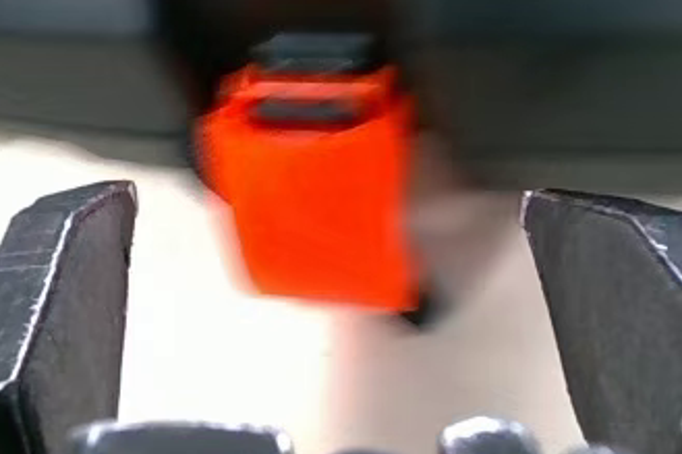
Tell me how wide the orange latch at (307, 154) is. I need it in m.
0.026 m
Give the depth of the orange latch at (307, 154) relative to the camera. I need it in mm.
110 mm
